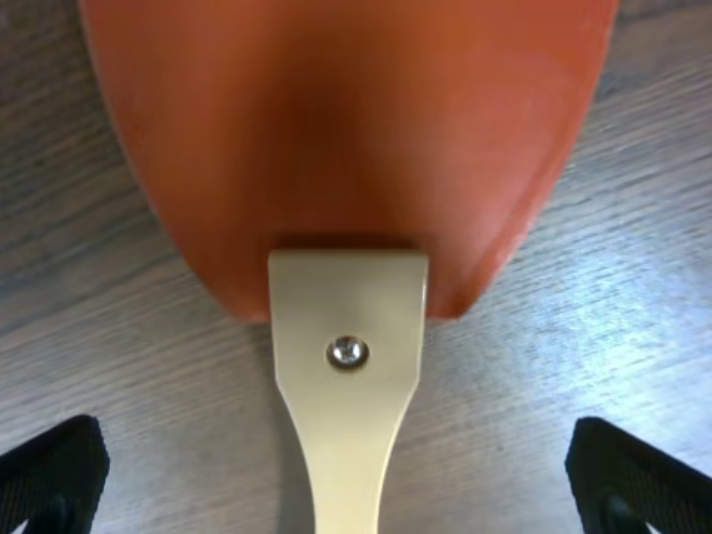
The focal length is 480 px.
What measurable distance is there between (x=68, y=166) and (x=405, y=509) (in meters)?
0.133

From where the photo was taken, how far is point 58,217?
0.111 m

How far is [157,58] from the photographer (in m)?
0.088

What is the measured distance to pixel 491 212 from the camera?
0.103 m

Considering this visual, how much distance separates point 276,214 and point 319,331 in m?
0.027

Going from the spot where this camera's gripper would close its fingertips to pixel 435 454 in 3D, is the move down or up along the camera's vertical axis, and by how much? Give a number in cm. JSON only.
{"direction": "down", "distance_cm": 2.0}

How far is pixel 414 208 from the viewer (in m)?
0.100

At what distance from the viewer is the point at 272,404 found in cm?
13.2

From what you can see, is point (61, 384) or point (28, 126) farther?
point (61, 384)

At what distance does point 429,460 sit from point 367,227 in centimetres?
7.8

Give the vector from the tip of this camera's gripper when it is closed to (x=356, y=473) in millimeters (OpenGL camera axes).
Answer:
(5, -16, -22)

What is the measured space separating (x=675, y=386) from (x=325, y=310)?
103 mm

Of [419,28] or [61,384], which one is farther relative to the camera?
[61,384]

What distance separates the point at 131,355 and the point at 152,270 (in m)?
0.026

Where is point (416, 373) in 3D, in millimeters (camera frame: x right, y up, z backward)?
(13, -24, -108)

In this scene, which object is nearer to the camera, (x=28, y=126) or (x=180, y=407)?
(x=28, y=126)

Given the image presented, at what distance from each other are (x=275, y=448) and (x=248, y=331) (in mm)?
38

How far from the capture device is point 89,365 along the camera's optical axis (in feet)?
0.411

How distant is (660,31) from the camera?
0.341 ft

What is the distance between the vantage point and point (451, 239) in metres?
0.103

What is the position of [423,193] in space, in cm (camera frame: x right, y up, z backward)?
(1.4, 1.5, -10.0)

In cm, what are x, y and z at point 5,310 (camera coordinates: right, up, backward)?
(-9.0, -1.1, -11.9)

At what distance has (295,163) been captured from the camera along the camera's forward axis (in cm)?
9.5

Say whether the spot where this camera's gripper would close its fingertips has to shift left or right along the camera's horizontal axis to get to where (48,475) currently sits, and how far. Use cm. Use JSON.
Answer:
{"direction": "left", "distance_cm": 4.5}

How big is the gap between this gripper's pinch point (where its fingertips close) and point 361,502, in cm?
3.5
